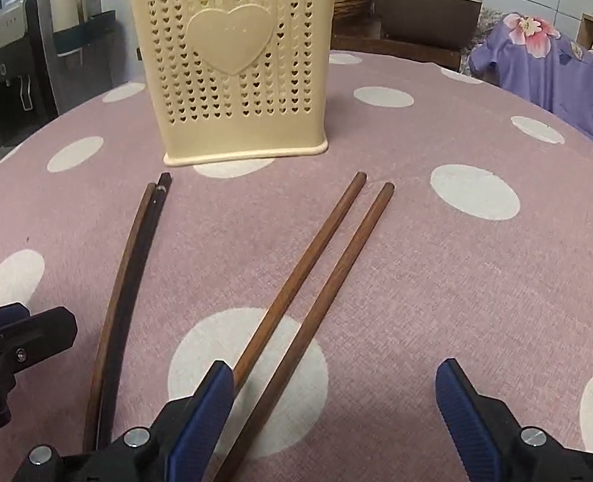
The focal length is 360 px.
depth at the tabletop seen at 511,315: 15.6 centimeters.
